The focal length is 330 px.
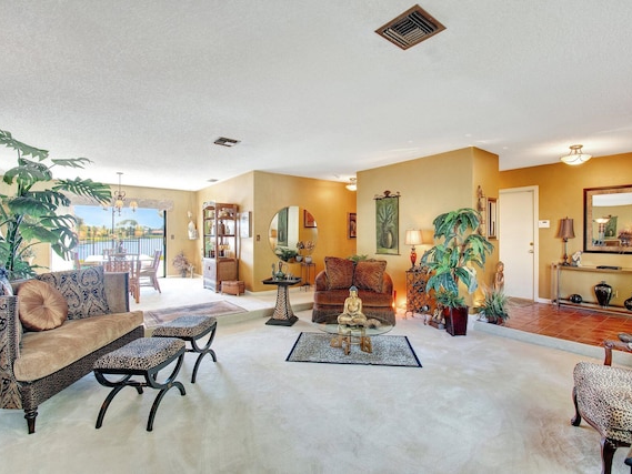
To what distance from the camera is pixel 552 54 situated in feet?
7.58

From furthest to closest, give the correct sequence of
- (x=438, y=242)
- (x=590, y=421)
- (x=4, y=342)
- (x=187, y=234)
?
(x=187, y=234), (x=438, y=242), (x=4, y=342), (x=590, y=421)

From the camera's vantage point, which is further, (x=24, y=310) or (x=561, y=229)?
(x=561, y=229)

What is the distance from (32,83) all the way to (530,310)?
22.7 feet

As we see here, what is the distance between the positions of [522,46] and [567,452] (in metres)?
2.65

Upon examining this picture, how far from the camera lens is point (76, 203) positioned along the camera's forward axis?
328 inches

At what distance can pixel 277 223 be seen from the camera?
711 centimetres

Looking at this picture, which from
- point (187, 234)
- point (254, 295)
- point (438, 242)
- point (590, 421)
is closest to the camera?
point (590, 421)

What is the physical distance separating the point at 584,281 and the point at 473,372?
3.91m

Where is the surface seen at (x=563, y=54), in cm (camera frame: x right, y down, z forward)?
(179, -131, 231)

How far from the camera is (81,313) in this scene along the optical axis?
135 inches

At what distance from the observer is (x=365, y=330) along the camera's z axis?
3.54m

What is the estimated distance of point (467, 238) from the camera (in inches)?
179

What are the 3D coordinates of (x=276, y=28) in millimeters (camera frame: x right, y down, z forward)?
(-248, -1307, 2064)

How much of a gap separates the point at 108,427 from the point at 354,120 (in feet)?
11.6

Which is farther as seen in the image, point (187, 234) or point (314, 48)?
point (187, 234)

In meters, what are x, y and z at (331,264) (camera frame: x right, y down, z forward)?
(0.26, 0.45, 5.28)

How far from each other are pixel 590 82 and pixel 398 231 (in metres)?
3.48

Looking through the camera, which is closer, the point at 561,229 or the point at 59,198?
the point at 59,198

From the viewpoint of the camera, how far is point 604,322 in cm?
456

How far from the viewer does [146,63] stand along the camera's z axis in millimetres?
2526

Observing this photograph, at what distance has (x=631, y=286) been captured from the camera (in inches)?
198

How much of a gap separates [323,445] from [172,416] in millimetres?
1162
